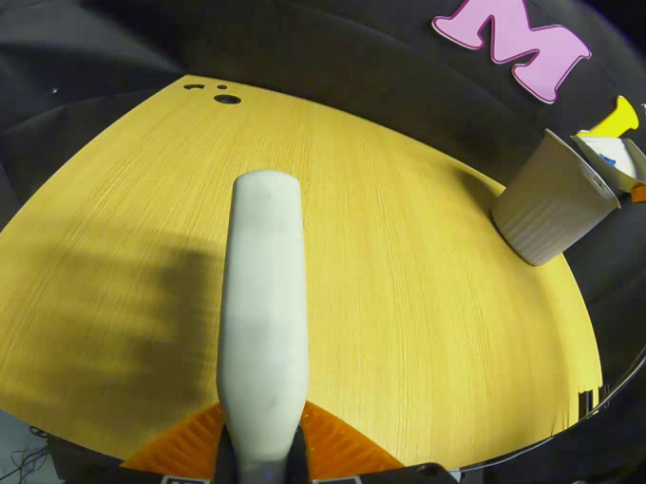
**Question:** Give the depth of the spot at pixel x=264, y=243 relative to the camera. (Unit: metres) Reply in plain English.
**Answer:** That's 0.131 m.

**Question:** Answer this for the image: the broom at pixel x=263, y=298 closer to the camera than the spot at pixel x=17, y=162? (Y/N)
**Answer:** Y.

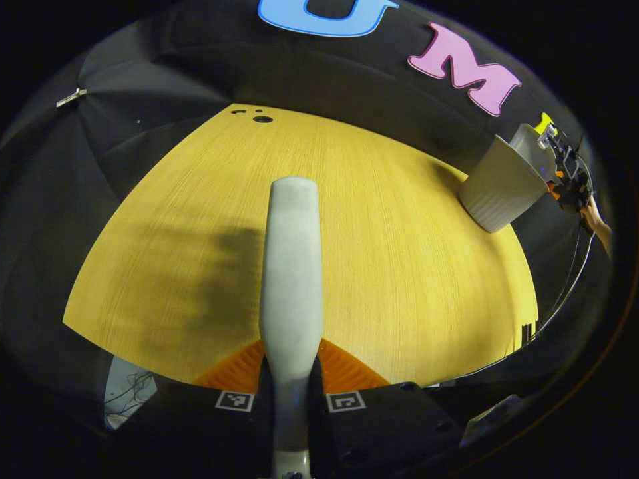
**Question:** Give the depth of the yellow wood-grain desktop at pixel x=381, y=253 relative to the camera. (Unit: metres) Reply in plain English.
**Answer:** That's 0.327 m.

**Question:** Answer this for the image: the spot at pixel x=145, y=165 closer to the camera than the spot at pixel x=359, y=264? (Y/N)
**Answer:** N.

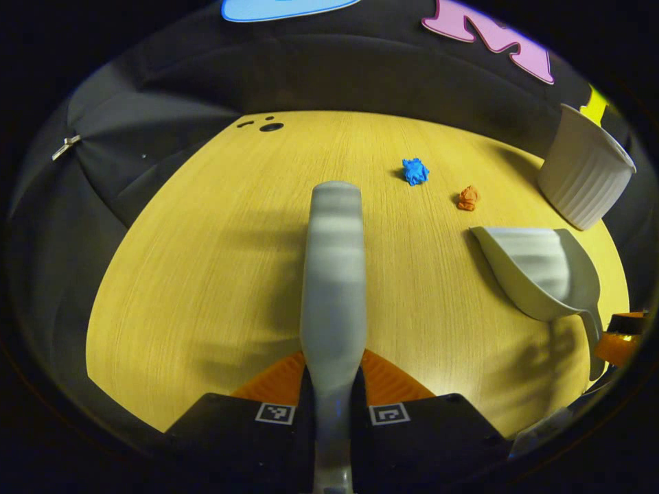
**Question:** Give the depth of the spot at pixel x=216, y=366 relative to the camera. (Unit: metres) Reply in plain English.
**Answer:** That's 0.142 m.

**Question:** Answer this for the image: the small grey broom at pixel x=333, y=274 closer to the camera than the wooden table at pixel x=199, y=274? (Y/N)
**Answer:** Y.

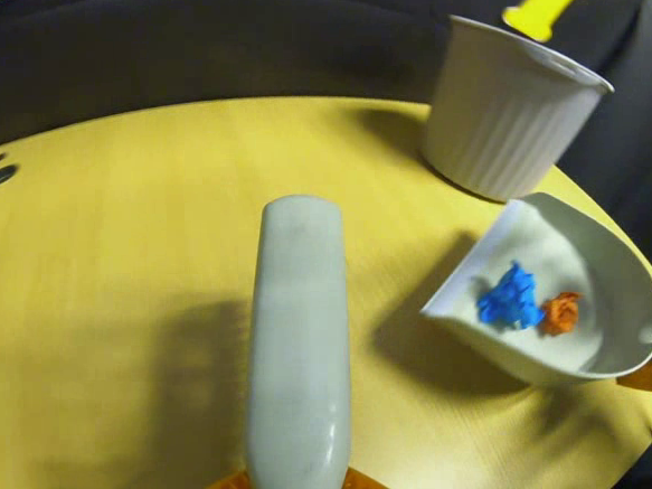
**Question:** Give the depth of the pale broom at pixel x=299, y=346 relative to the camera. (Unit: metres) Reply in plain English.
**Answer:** That's 0.114 m.

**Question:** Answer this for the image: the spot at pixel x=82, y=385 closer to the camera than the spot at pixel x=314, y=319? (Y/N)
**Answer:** N.

